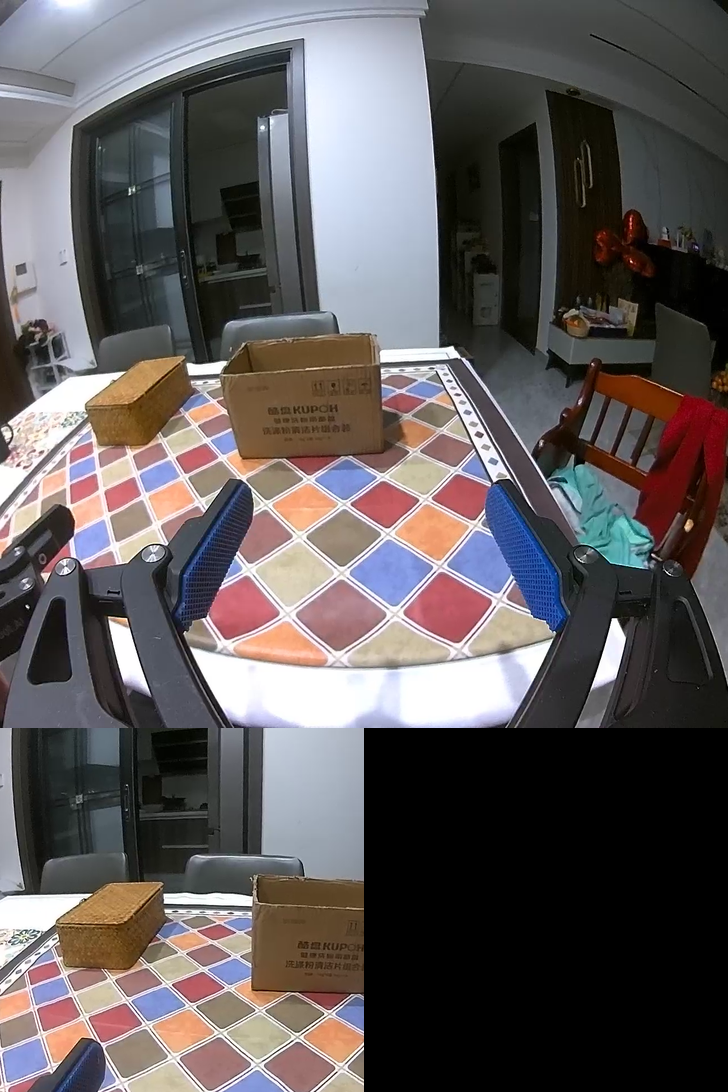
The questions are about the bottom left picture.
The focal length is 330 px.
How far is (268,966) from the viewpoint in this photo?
1.558 feet

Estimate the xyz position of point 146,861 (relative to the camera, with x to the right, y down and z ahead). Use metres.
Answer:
(-0.427, -0.579, 3.885)

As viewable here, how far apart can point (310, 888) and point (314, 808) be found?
111.0 centimetres

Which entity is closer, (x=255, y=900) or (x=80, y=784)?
(x=255, y=900)

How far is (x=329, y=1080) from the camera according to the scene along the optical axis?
311 millimetres

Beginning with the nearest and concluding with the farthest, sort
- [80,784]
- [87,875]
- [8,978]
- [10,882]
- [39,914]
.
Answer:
[8,978]
[39,914]
[87,875]
[80,784]
[10,882]

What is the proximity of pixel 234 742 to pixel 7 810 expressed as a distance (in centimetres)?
150.1

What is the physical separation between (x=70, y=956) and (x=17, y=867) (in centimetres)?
176.8

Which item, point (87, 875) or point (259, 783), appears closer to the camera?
point (87, 875)

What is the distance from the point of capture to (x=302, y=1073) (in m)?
0.328

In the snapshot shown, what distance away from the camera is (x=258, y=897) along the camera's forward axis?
1.912ft

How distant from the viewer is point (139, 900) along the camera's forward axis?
0.675 metres

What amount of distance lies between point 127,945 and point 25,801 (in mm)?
1831

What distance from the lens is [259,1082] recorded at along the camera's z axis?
1.071 ft

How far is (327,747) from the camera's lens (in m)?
1.342

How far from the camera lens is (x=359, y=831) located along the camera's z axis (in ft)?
4.737

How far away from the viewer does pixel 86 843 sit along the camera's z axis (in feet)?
6.550

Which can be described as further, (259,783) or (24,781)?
(24,781)

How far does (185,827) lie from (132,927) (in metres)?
3.200

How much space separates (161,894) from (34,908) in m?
0.502

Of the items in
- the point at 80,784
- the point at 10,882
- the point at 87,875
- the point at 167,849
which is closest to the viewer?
the point at 87,875

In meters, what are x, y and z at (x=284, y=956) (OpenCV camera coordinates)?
(0.150, 0.067, 0.461)

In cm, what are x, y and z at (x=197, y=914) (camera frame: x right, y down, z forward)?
(4.0, 1.2, 83.2)
